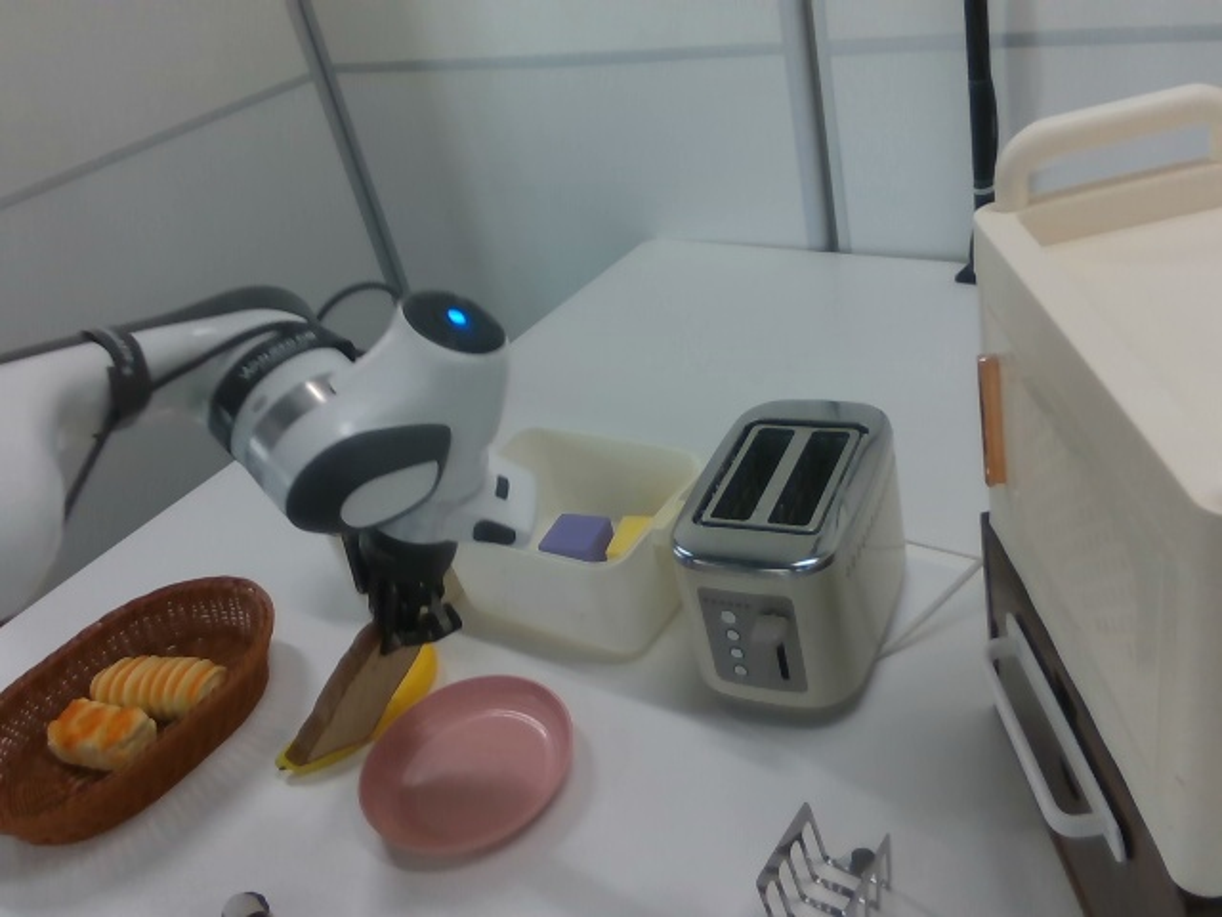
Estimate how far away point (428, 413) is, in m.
0.731
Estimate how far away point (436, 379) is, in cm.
72.3
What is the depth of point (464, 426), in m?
0.760
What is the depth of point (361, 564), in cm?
95.2
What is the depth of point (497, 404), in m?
0.772
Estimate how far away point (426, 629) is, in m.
0.903
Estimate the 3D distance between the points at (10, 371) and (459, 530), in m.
0.314
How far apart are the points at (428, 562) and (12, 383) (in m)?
0.332
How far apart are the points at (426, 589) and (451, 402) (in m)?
0.209
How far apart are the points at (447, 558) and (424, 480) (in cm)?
15.1
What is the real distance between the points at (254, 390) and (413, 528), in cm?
16.3
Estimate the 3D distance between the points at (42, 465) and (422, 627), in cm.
38.4
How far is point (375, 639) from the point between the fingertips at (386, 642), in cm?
1.2
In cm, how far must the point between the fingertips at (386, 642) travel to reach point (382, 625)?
2.1
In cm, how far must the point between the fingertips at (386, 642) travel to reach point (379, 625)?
2.5
